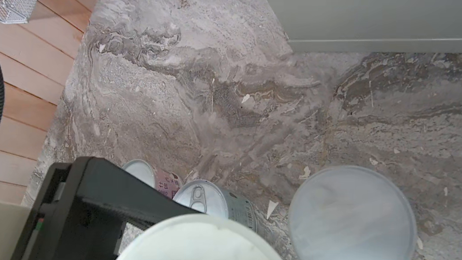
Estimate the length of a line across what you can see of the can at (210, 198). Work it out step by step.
True size ≈ 8.2 cm
Edge pixels: (181, 188), (254, 214)
Size in pixels = √((254 − 181)² + (214 − 188)²) = 77 px
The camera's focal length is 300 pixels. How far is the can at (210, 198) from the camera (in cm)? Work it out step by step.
Distance = focal length × true size / size in pixels = 300 × 8.2 / 77 = 31.9 cm
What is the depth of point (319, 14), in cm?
27.0
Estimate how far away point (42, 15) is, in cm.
67.6
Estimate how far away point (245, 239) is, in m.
0.089
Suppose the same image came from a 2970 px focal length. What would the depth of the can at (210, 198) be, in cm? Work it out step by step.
Distance = focal length × true size / size in pixels = 2970 × 8.2 / 77 = 316.3 cm
